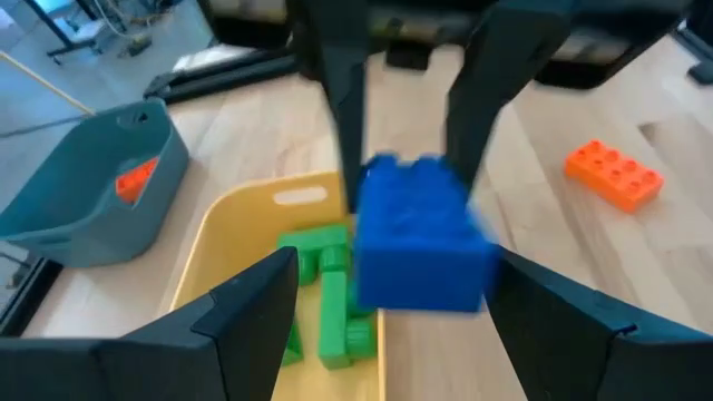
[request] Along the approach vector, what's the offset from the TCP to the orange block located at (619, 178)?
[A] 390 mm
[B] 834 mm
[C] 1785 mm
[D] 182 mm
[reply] D
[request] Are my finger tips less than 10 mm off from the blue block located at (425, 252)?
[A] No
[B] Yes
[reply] A
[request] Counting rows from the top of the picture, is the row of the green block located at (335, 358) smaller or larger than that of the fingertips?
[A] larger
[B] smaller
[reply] A
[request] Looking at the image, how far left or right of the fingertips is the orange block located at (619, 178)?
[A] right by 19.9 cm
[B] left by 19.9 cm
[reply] A
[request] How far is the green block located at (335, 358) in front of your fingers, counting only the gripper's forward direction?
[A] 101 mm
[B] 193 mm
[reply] A
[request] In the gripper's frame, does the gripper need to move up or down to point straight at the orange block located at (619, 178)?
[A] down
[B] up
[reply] A
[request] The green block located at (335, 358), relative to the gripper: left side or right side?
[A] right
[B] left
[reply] B
